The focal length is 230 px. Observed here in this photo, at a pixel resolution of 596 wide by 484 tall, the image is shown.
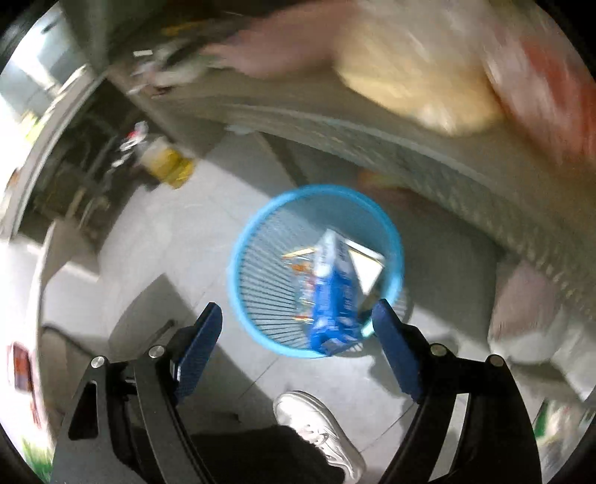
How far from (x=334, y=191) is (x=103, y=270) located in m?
1.458

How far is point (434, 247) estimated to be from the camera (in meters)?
0.432

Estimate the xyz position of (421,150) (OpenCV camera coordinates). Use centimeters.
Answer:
(9.6, -7.3, 14.4)

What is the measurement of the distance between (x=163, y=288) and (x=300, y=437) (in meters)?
0.667

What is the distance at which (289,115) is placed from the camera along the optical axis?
0.764ft

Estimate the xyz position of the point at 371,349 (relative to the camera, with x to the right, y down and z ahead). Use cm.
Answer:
(15.4, 20.7, 41.3)

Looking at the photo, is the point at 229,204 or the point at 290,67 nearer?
the point at 290,67

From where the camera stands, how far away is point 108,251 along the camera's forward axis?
1105 millimetres

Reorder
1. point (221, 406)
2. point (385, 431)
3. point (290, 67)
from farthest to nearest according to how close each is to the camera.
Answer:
point (221, 406) → point (385, 431) → point (290, 67)

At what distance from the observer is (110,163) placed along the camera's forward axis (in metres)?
0.989

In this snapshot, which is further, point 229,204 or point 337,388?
point 229,204

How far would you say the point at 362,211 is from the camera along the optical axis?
0.321 m

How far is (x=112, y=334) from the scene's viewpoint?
2.604 feet

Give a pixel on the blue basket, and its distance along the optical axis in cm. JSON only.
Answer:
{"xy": [260, 231], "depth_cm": 37.6}

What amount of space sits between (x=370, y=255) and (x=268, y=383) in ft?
1.235

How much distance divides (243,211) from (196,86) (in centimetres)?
40.2

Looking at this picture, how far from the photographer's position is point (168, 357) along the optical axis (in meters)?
0.069

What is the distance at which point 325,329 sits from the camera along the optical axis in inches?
8.44
